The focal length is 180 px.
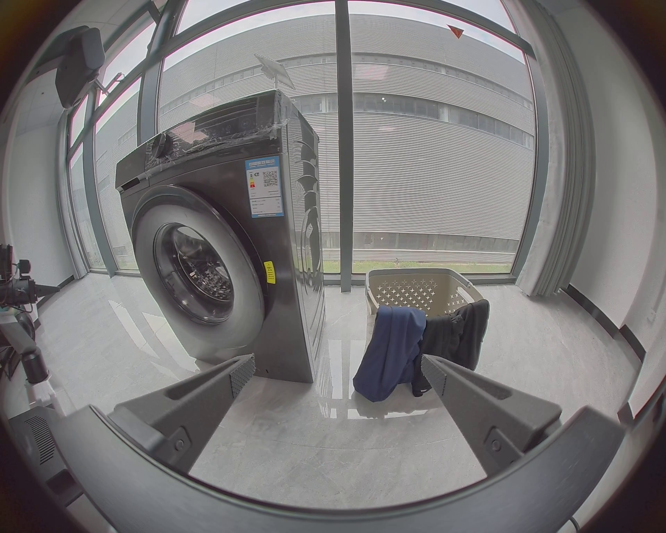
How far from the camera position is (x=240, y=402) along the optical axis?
50.9 cm

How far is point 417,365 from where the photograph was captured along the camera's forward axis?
1.590ft

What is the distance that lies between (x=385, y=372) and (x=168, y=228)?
71.3 centimetres

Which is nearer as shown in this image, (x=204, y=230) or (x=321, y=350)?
(x=204, y=230)

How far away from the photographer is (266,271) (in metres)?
0.38

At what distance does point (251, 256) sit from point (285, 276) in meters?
0.09

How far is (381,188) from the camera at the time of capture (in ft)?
3.31

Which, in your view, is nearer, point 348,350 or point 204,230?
point 204,230

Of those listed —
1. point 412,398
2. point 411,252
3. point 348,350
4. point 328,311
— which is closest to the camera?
point 412,398

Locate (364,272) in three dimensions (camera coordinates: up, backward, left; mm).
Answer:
(-47, -1267, -218)

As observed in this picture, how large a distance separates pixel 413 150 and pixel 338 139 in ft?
1.46

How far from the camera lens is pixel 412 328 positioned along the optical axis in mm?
415

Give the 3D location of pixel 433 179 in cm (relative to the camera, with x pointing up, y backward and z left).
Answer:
(52.9, -95.8, -61.0)

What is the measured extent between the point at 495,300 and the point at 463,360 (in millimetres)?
864

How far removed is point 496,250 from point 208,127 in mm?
1759

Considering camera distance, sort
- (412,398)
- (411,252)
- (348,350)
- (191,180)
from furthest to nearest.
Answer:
(411,252) → (348,350) → (412,398) → (191,180)

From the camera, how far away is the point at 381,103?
0.78m

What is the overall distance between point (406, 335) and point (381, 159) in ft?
3.11

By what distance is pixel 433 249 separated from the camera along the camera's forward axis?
115.7 cm

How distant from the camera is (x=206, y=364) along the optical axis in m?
0.63

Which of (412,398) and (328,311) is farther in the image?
(328,311)

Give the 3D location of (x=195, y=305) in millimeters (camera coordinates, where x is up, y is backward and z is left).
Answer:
(-127, -489, 447)

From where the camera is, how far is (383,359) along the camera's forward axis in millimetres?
460
